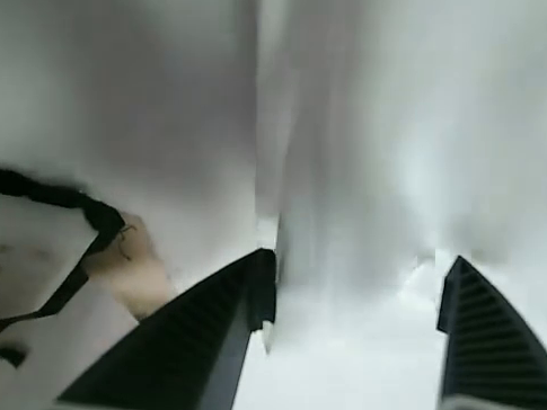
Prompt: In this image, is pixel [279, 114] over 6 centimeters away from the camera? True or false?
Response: True.

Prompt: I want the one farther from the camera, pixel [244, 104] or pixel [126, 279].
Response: pixel [126, 279]

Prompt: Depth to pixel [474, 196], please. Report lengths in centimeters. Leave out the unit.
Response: 13.7

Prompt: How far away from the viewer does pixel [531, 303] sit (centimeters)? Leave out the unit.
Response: 15.0

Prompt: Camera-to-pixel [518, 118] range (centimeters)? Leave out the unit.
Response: 12.5

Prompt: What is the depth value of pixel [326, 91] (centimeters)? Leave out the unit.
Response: 12.1

